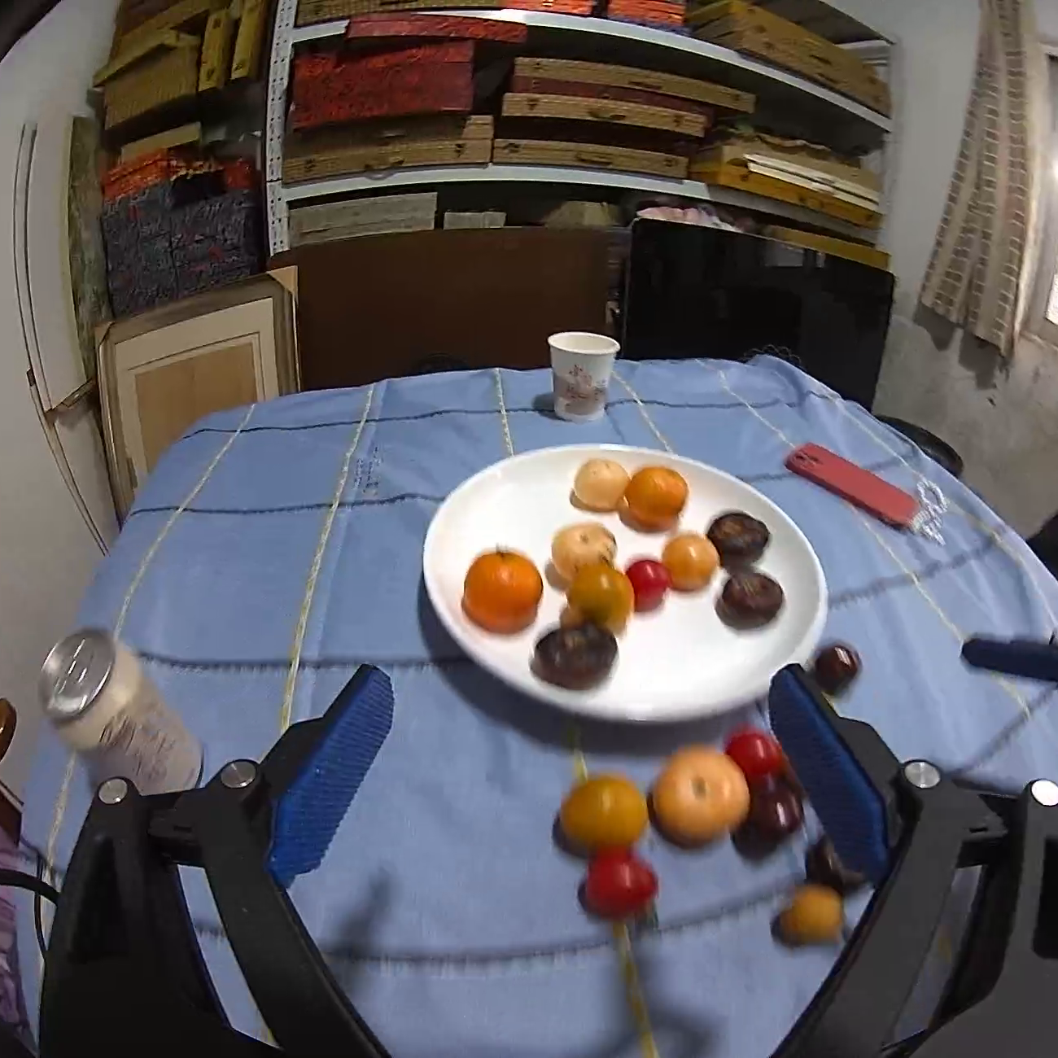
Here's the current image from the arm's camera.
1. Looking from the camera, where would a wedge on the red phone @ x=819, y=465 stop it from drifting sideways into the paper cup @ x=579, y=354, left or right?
left
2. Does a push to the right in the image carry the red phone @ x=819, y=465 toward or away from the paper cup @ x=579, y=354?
away from
